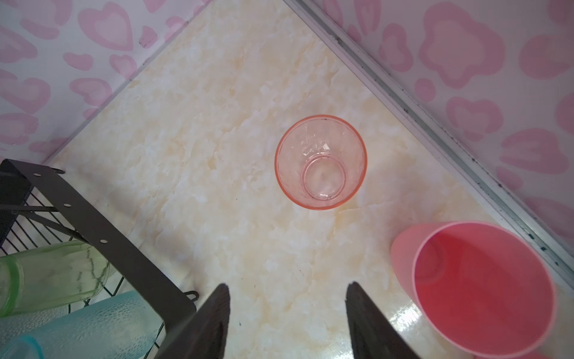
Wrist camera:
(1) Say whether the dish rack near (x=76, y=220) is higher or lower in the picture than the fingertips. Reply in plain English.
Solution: The dish rack near (x=76, y=220) is higher in the picture.
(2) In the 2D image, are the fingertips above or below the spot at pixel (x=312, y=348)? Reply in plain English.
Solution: In the 2D image, the fingertips are above the spot at pixel (x=312, y=348).
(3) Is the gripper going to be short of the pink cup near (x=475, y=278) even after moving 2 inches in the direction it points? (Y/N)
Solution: Y
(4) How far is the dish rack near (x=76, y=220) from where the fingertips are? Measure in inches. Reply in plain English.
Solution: The dish rack near (x=76, y=220) lies roughly 13.7 inches from the fingertips.
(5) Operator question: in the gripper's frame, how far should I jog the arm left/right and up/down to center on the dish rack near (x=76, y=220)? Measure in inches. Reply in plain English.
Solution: To line the gripper up with the dish rack near (x=76, y=220) in its own frame, it should move 11.6 inches left and 3.3 inches down.
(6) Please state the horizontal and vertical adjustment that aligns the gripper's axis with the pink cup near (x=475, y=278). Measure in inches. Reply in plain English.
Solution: To line the gripper up with the pink cup near (x=475, y=278) in its own frame, it should move 6.8 inches right and 2.7 inches down.
